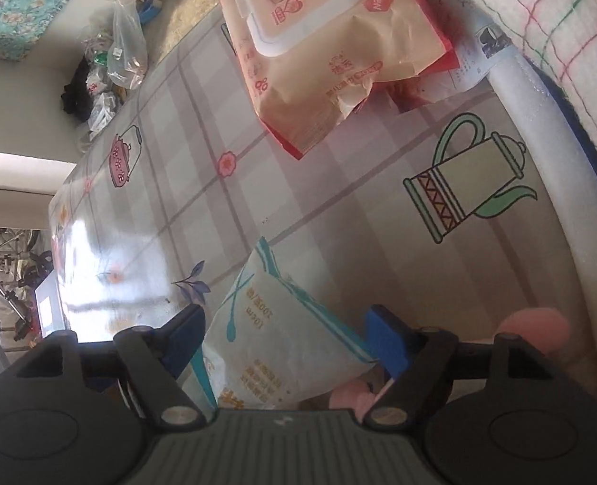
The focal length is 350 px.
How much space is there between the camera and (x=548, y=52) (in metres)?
0.089

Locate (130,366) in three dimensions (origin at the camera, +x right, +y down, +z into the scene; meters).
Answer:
(-0.037, 0.028, 0.070)

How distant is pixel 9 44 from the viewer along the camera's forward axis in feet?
3.530

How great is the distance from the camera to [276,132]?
0.179 metres

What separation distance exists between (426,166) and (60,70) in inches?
79.05

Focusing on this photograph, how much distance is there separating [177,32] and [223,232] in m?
1.242

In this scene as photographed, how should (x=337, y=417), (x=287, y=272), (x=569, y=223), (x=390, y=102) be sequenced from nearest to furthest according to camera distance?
(x=337, y=417) → (x=569, y=223) → (x=390, y=102) → (x=287, y=272)

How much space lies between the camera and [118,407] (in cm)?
5.5

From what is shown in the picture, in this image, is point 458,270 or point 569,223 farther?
point 458,270

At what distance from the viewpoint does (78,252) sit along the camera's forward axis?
17.90 inches

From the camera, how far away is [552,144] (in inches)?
4.94

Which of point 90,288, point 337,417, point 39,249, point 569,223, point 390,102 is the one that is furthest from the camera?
point 39,249

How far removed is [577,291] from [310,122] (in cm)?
16.2

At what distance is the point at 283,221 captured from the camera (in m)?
0.236

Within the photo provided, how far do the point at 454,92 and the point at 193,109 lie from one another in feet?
0.737

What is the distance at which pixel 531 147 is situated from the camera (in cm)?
14.1

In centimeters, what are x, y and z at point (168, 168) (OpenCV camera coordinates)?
(-12.2, -6.9, 31.4)

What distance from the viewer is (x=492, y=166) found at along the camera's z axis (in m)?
0.159

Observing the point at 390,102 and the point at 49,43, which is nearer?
the point at 390,102

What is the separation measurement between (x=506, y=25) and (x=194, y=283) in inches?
10.96

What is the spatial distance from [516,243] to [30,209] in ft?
6.346

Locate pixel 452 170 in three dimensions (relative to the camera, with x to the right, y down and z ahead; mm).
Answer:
(81, -37, 172)
